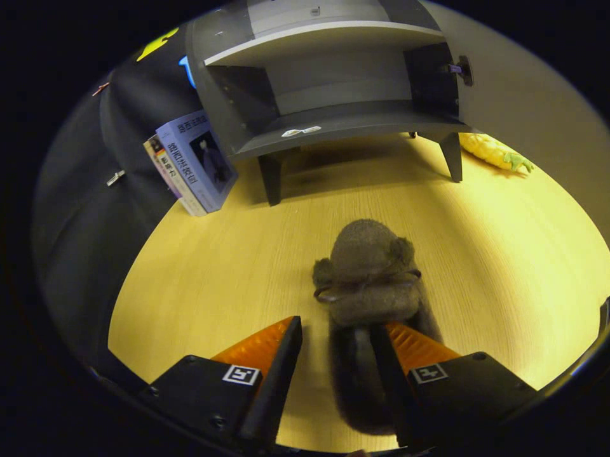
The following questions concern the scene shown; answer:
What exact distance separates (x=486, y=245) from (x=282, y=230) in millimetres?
281

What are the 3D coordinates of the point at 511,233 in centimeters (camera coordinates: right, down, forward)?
(26.4, 0.4, 17.0)

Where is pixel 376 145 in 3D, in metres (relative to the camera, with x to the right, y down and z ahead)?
(0.170, -0.241, 0.462)

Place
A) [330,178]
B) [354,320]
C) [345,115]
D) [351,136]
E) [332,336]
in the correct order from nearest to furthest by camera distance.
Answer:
[354,320]
[332,336]
[351,136]
[345,115]
[330,178]

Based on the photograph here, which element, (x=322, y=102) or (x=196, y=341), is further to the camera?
(x=322, y=102)

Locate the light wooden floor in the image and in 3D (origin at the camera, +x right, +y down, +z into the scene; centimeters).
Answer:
[496, 266], at (20.7, 4.7, 15.2)

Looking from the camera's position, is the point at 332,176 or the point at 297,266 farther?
the point at 332,176

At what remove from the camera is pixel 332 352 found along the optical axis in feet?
0.517

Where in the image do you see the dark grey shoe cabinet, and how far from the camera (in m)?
(332, 120), 0.287 m

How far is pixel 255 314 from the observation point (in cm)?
21.4

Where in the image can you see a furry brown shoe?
[368, 273]

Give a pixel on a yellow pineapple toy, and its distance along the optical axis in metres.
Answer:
(494, 153), 0.252 metres

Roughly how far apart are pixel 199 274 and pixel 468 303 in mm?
363

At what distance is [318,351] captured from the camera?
0.531 feet

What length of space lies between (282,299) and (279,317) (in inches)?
0.95

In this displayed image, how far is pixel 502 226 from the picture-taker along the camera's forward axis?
7.21 inches

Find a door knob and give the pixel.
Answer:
(464, 70)

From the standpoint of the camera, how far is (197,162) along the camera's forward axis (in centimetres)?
37.8

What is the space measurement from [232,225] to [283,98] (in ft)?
1.315

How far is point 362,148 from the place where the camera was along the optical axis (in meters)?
0.463

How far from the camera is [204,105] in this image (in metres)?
0.215

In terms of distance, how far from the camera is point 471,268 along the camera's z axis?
16.6 cm
